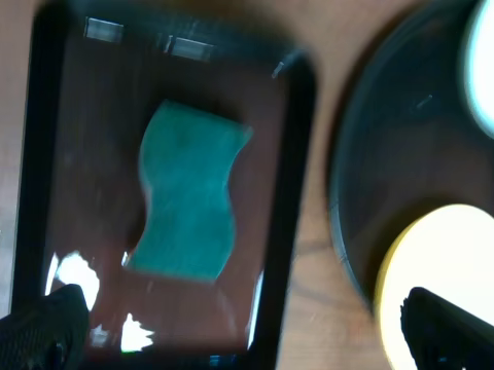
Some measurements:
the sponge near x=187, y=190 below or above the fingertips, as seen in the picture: Above.
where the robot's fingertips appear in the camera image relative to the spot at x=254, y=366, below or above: Above.
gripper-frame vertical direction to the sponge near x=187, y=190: Down.
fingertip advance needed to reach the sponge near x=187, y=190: 14.0 centimetres.
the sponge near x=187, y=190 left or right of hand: Left.
